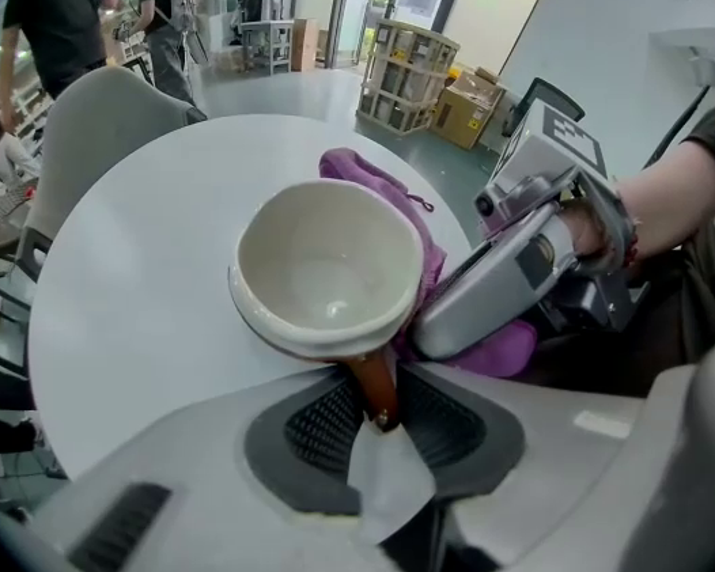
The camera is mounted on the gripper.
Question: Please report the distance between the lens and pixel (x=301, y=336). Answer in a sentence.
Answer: The depth is 86 mm.

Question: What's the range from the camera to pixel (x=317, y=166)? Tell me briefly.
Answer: Somewhere near 216 mm.

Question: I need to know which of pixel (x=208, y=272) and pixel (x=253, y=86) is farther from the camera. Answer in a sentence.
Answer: Pixel (x=253, y=86), it's more distant.

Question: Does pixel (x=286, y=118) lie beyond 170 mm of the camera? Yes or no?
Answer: Yes

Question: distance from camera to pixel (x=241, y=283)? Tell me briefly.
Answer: Looks like 90 mm.

